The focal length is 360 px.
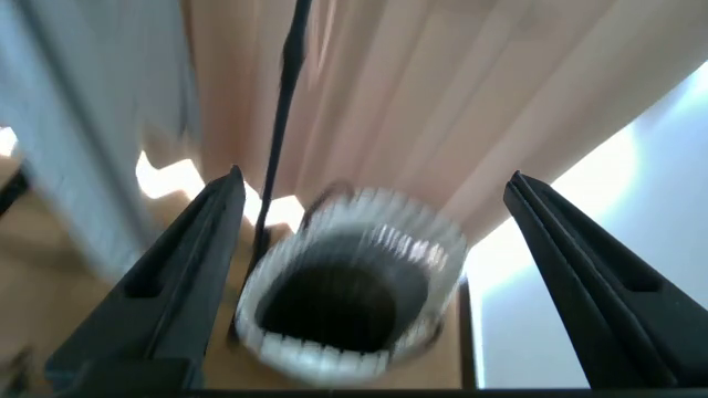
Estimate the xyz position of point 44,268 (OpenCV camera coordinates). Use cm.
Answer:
(-82.1, 17.7, 94.3)

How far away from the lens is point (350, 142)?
103.5cm

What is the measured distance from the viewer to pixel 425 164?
42.74 inches

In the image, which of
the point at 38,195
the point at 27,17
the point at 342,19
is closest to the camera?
the point at 27,17

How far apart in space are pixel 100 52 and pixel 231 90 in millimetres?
443

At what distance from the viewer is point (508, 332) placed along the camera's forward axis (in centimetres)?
99.9

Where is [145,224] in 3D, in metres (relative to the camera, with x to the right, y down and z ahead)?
(-0.408, 0.046, 0.703)

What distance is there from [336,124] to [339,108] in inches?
2.19

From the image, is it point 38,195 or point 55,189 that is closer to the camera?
point 55,189

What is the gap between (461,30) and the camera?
2.433ft

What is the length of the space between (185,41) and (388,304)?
0.84 m

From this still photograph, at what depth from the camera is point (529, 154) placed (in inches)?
37.15

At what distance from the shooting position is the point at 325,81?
2.846 feet

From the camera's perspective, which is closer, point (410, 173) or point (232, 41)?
point (232, 41)

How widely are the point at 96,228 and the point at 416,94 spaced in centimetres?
72.4

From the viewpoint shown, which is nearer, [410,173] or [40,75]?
[40,75]

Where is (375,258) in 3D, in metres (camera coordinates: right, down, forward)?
(0.068, 0.162, 1.026)

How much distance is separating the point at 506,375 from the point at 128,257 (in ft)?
3.21

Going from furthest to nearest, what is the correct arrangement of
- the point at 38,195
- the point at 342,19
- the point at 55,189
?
the point at 38,195, the point at 342,19, the point at 55,189

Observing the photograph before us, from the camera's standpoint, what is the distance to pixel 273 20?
744 millimetres

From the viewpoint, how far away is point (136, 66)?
59.3cm

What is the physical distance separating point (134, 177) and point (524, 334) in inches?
38.70

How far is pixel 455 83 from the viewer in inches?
33.49
